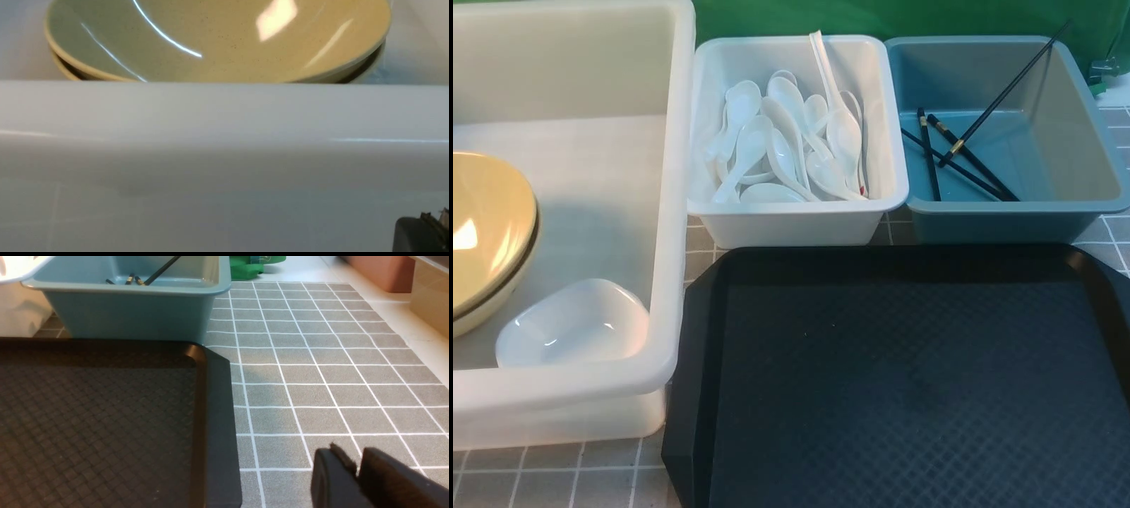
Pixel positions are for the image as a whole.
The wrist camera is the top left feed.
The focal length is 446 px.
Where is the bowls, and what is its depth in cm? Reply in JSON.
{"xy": [219, 18], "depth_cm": 38.0}
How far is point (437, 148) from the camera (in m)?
0.132
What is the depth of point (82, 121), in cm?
13.2
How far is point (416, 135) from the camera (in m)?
0.133
